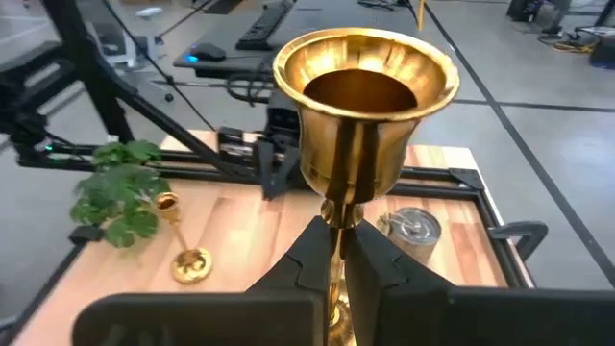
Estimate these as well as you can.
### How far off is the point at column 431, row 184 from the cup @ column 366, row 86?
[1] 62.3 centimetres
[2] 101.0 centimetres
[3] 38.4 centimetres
[1] 62.3 centimetres

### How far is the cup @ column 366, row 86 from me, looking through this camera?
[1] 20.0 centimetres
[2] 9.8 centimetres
[2] 9.8 centimetres

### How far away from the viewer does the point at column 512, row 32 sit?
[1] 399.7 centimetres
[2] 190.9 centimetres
[1] 399.7 centimetres

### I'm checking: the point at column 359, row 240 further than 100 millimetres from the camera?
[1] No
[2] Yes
[1] No

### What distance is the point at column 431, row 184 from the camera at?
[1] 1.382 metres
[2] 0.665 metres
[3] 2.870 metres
[2] 0.665 metres

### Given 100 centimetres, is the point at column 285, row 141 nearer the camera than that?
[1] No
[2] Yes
[2] Yes

